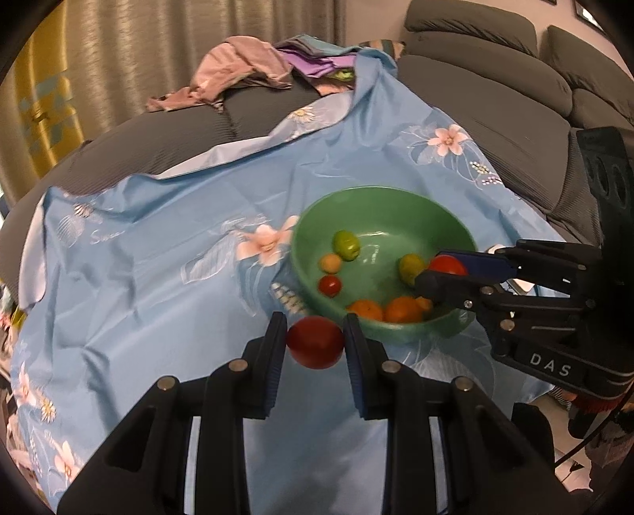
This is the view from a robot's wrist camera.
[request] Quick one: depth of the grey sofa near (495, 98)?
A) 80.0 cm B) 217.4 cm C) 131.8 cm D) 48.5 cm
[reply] D)
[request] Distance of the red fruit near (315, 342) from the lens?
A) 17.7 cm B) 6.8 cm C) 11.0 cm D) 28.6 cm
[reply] C)
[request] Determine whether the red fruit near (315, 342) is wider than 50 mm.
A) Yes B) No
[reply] B)
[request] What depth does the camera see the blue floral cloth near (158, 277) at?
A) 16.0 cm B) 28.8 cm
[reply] B)
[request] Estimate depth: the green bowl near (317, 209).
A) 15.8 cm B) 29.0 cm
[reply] B)
